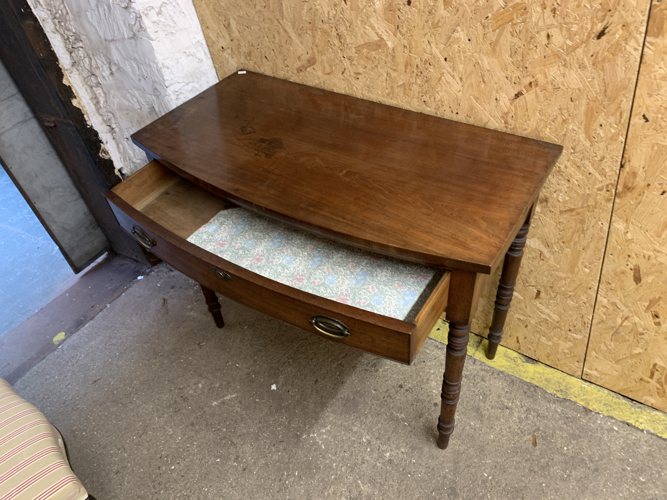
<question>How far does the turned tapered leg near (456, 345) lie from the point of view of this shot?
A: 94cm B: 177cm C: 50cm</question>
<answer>B: 177cm</answer>
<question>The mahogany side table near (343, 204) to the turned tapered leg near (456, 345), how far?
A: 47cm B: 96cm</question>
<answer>A: 47cm</answer>
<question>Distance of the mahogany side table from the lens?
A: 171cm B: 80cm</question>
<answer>A: 171cm</answer>
